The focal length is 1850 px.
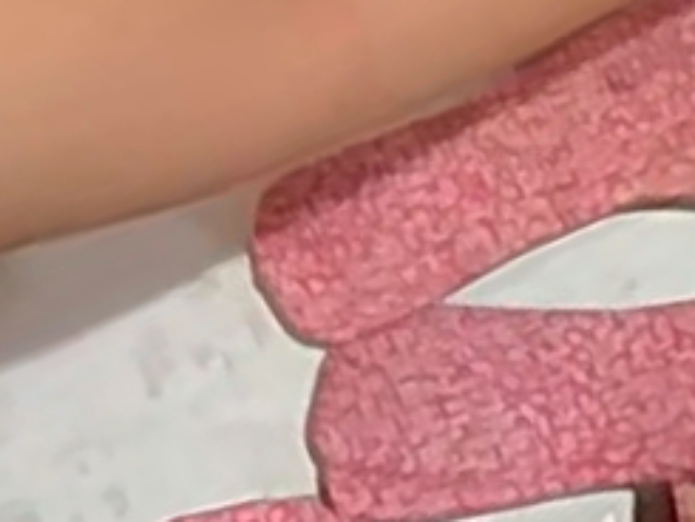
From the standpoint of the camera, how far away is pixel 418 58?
377 mm

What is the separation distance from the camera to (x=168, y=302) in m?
0.59

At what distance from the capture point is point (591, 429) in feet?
1.75

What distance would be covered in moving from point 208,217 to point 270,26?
24.6cm

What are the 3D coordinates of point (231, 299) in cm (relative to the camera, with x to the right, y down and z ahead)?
(-3.7, 1.2, 59.4)

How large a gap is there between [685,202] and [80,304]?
0.19 metres

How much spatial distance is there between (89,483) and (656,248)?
0.19 meters

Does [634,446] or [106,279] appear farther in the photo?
[106,279]

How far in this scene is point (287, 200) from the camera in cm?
58.5

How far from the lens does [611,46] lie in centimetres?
58.4

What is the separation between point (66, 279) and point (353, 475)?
0.369ft

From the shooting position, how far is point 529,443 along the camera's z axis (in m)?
0.54

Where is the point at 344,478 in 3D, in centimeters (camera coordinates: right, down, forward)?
(-0.1, 6.4, 55.6)

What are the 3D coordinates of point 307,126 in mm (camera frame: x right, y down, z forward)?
(-8, -26, 362)

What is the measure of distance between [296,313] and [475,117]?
3.27 inches

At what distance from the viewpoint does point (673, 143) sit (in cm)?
56.9

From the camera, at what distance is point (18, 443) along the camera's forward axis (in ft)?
1.92

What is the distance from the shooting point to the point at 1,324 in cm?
59.2

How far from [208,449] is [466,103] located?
0.440 feet
